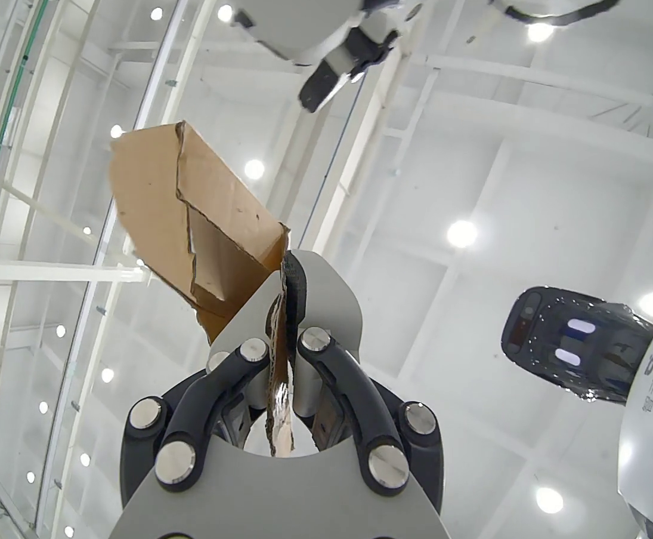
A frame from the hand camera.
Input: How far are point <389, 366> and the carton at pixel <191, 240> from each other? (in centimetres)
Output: approx. 381.0 cm
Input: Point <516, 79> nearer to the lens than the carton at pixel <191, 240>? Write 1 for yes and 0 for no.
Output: 0
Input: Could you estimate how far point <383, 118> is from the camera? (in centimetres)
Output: approx. 330.0 cm
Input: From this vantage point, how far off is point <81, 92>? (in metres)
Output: approx. 3.758 m
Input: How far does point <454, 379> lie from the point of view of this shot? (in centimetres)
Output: approx. 332.3 cm
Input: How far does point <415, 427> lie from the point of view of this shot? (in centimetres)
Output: approx. 7.1 cm
